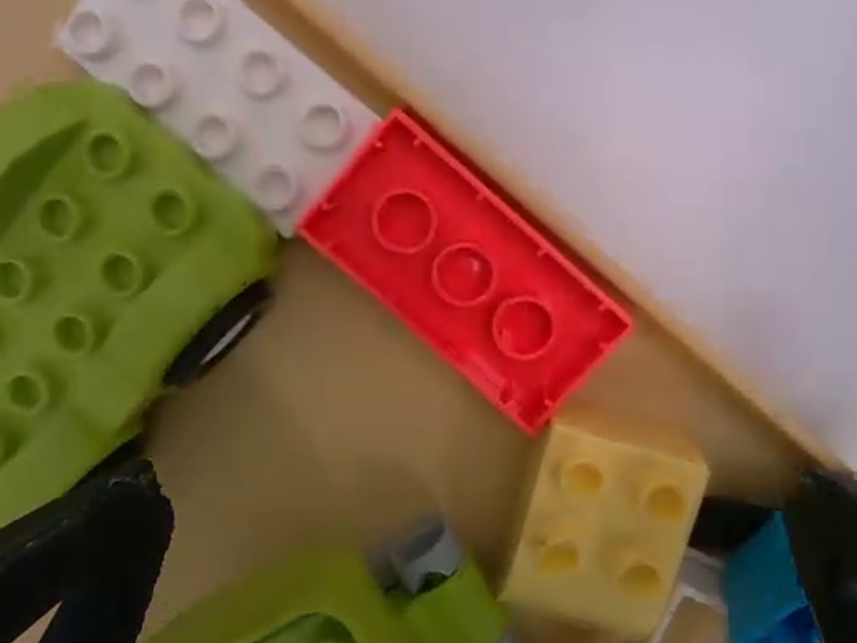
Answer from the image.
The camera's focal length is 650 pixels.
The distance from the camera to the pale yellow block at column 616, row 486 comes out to 128 mm.
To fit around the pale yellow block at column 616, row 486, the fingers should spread 32 mm.
